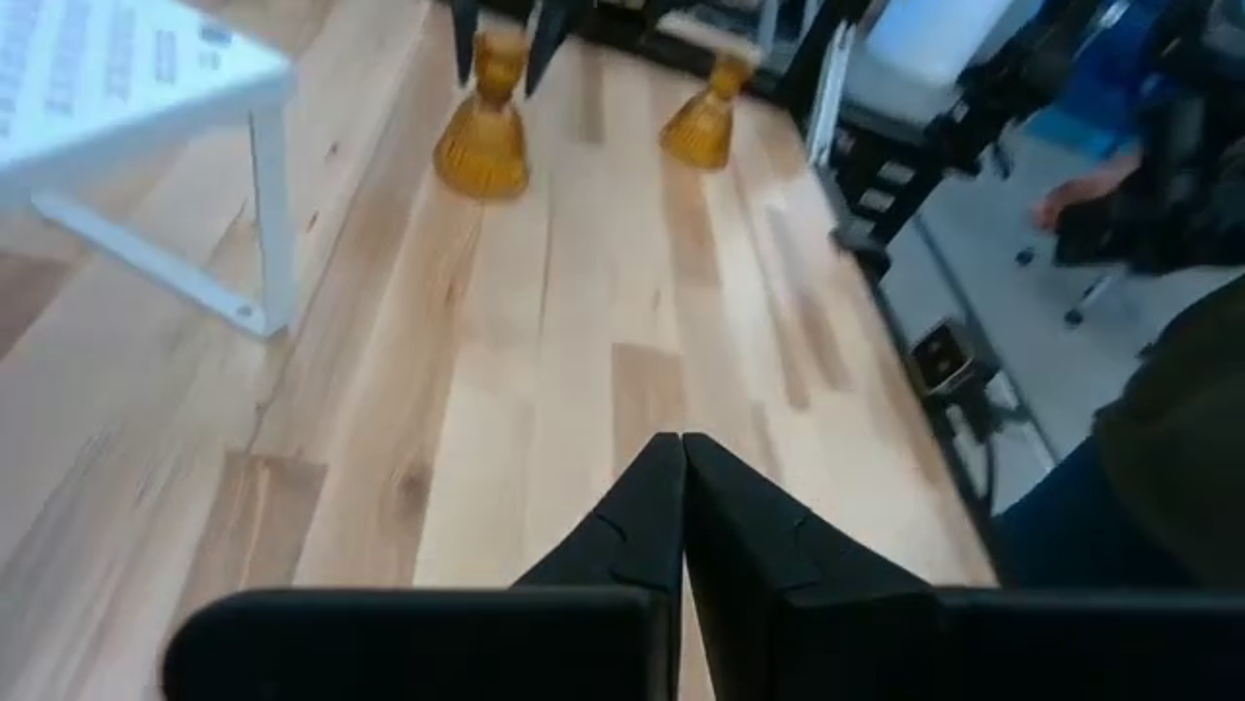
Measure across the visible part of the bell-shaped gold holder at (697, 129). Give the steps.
Physical size ≈ 9.9 cm
Opposite edges: (689, 164), (722, 52)
Size in pixels = √((722 − 689)² + (164 − 52)²) = 117 px
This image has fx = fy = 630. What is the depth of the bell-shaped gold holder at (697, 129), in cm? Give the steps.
Depth = focal length × physical size ÷ size in pixels = 630 × 9.9 ÷ 117 = 53.3 cm
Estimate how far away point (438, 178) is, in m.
0.436
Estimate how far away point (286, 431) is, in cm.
28.0
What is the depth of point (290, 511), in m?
0.259
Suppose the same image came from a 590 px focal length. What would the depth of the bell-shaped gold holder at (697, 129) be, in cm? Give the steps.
Depth = focal length × physical size ÷ size in pixels = 590 × 9.9 ÷ 117 = 49.9 cm
